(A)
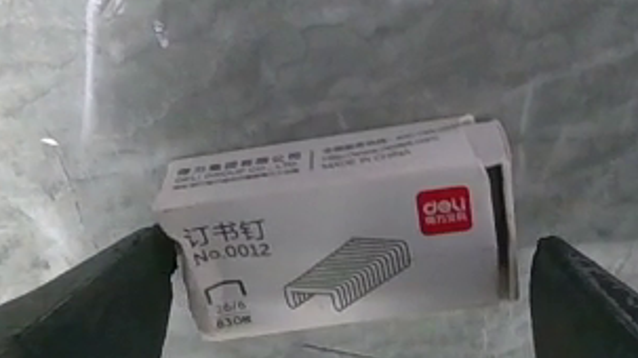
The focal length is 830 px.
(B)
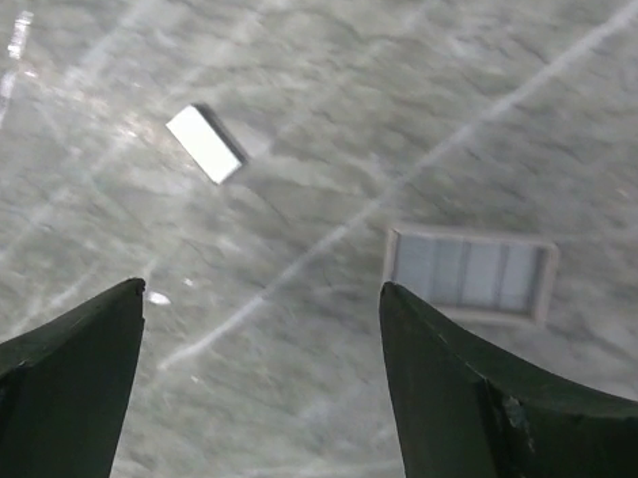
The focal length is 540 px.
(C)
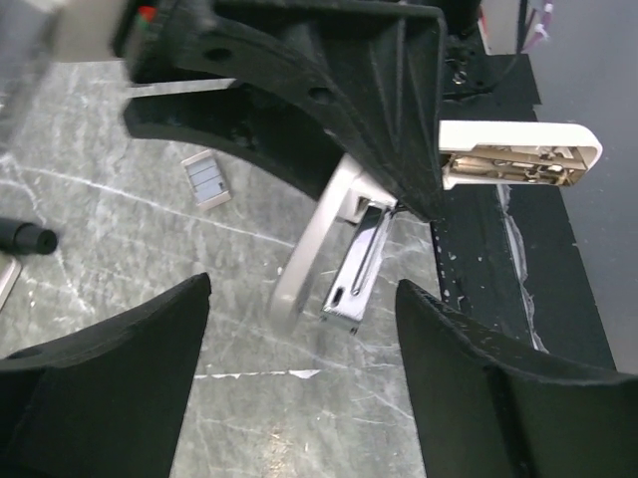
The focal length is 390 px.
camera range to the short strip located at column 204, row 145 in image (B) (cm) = 19.2
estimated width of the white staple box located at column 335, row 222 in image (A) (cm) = 3.3
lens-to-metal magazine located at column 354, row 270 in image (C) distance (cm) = 13.7
